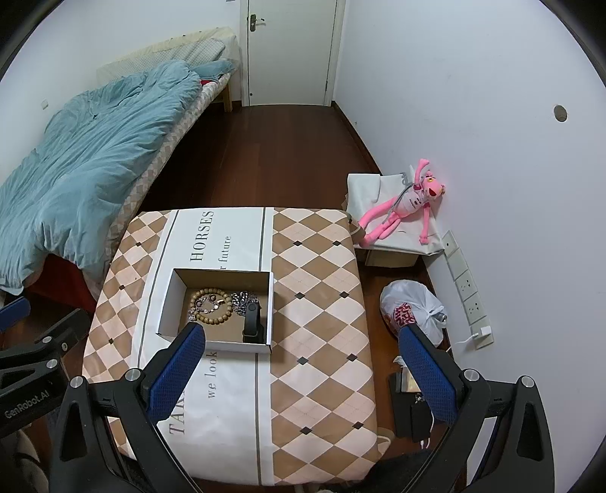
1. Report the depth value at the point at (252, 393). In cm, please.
32.3 centimeters
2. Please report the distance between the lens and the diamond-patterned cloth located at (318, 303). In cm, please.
42.0 centimeters
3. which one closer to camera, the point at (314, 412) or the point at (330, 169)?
The point at (314, 412)
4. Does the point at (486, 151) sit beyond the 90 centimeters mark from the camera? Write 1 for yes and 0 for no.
0
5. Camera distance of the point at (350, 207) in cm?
98.9 centimeters
